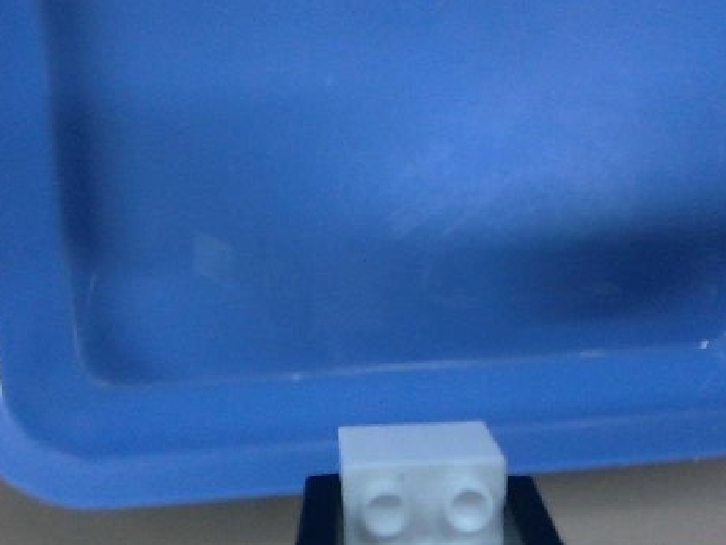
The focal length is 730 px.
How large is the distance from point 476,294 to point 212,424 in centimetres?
8.8

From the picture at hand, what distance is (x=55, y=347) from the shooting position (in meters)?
0.207

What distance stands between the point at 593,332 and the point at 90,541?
6.54 inches

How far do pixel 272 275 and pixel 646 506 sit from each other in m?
0.146

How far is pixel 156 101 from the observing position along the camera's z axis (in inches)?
7.70

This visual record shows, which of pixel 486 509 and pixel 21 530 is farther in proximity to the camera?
pixel 21 530

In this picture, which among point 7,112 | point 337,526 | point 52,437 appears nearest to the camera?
point 337,526

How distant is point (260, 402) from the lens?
0.220 m

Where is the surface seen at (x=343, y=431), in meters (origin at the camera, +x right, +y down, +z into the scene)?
(-0.004, 0.034, 0.158)

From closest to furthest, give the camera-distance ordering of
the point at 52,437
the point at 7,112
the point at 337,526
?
1. the point at 337,526
2. the point at 7,112
3. the point at 52,437

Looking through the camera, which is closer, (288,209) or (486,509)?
(486,509)

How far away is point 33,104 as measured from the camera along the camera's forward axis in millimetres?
192

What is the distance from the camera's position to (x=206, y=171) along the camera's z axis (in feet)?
0.662

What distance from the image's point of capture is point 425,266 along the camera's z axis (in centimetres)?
21.5

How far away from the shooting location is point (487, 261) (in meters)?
0.217

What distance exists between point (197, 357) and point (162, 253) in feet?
0.106

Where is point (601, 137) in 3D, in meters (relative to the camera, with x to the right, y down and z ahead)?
(0.070, -0.040, 0.211)

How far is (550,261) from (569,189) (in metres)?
0.022

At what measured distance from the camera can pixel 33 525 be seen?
21.9 centimetres

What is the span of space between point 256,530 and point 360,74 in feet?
0.466

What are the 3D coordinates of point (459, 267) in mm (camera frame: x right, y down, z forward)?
(29, -1, 216)

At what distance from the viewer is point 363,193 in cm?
20.8

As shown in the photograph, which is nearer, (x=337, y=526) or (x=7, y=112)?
(x=337, y=526)
